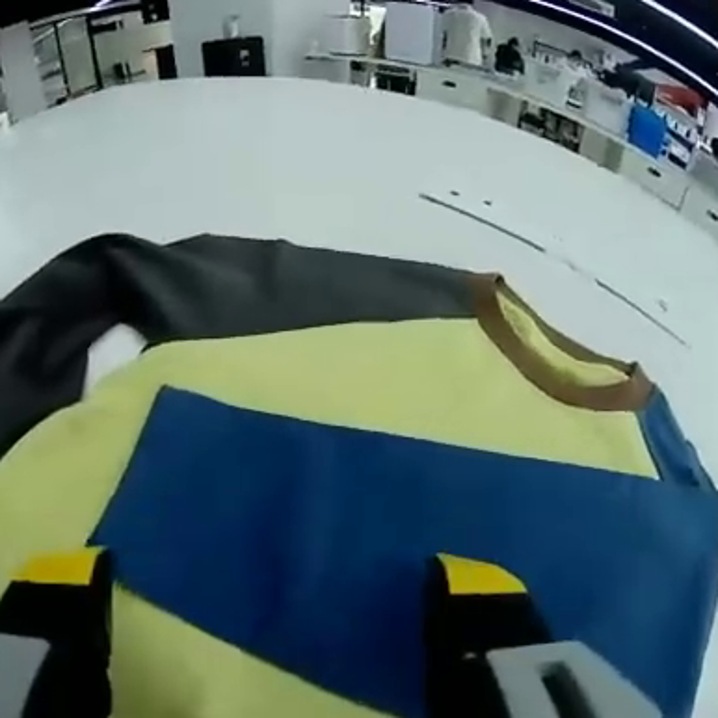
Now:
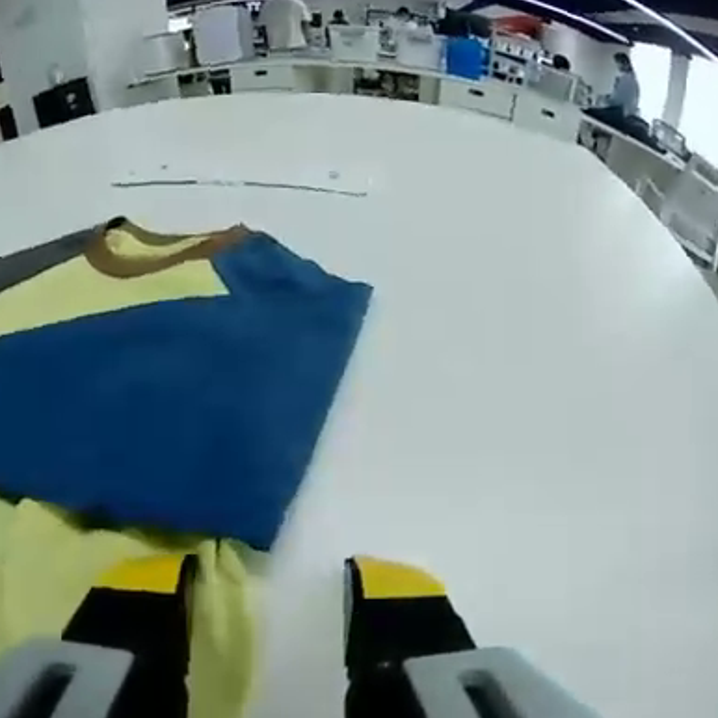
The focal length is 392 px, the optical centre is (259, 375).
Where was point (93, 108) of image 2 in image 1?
[265, 70]
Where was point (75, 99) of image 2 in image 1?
[247, 56]
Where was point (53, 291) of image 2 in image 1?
[456, 378]
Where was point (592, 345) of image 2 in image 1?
out of view
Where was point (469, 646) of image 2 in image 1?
on the gripper
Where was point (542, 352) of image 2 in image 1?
out of view
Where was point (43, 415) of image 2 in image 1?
hidden
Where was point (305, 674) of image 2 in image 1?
out of view
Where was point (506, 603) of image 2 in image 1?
out of view
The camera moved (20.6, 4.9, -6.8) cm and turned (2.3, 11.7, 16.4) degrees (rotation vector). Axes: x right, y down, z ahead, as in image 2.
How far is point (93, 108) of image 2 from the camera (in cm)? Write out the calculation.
In image 1: (265, 70)
Lens distortion: too large to triangulate
Depth ~ 193.3 cm
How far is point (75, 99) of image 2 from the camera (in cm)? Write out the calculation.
In image 1: (247, 56)
Lens distortion: too large to triangulate
Depth ~ 181.7 cm
